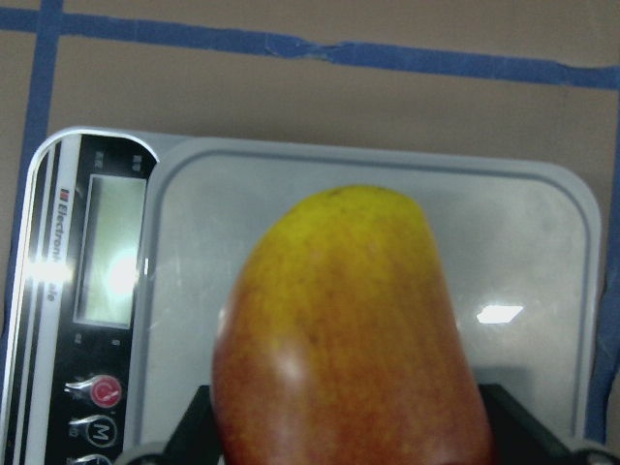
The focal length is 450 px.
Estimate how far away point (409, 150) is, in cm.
18.3
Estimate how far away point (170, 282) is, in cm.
14.8
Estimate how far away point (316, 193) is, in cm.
13.2
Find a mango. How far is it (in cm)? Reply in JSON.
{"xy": [341, 368], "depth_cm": 10.1}
